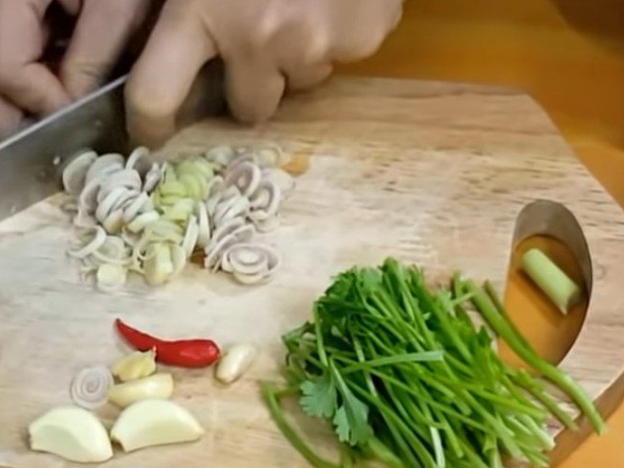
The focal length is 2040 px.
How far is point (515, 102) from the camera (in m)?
0.80
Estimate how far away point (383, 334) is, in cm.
68.5
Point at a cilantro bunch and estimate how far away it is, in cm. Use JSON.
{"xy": [421, 390], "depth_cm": 67.7}
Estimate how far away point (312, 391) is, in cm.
68.4
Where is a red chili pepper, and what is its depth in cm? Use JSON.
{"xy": [172, 348], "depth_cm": 71.5}
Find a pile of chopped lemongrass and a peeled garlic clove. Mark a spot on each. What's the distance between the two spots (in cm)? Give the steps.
Pile of chopped lemongrass: at (175, 213), depth: about 75.2 cm
Peeled garlic clove: at (155, 425), depth: about 69.2 cm
Difference in the image plane: about 7.7 cm
Depth difference = 75.2 - 69.2 = 6.0 cm
Straight-line distance = sqrt(difference in the image plane^2 + depth difference^2) = sqrt(7.7^2 + 6.0^2) = 9.8 cm
